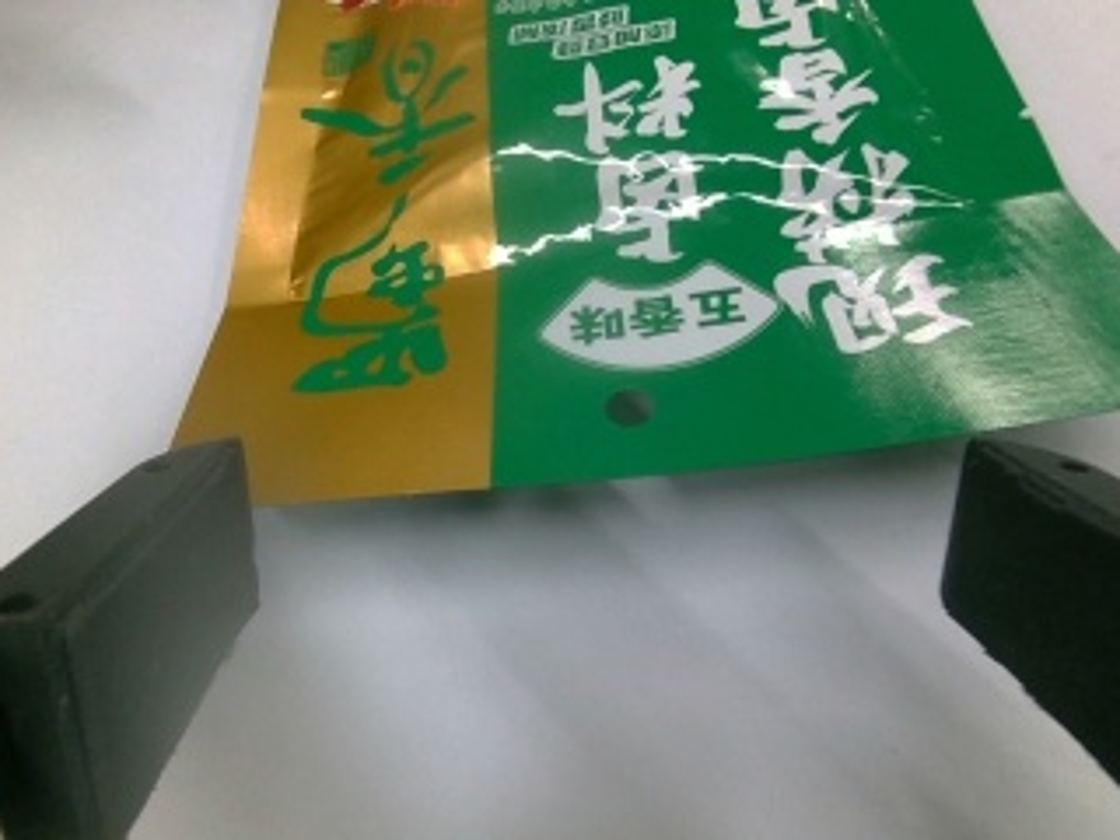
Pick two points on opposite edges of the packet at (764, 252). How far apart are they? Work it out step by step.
Real size ≈ 16.5 cm
Endpoints: (239, 252), (1114, 252)
Size in pixels = 1114 - 239 = 875 px
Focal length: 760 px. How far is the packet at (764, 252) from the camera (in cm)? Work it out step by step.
Distance = focal length · real size / size in pixels = 760 · 16.5 / 875 = 14.3 cm
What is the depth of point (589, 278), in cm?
14.2
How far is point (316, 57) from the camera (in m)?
0.192
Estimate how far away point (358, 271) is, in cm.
15.5
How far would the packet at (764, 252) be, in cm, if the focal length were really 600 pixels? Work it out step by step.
Distance = focal length · real size / size in pixels = 600 · 16.5 / 875 = 11.3 cm
